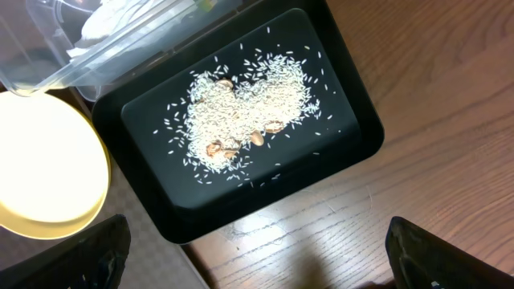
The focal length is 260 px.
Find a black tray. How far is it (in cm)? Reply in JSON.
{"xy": [189, 207], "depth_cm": 33.3}
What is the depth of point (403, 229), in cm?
8.5
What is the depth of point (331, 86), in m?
0.29
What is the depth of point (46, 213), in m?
0.34
